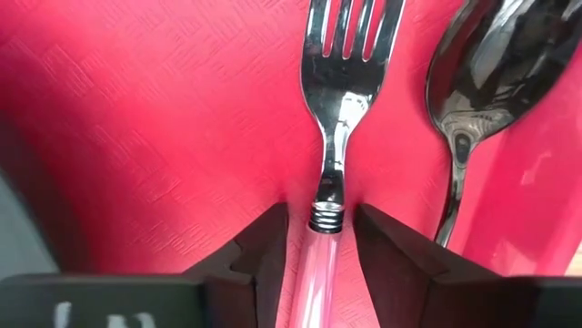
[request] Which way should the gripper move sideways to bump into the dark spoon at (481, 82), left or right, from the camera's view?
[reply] right
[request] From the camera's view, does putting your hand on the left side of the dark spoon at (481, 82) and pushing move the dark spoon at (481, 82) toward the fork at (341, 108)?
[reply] no
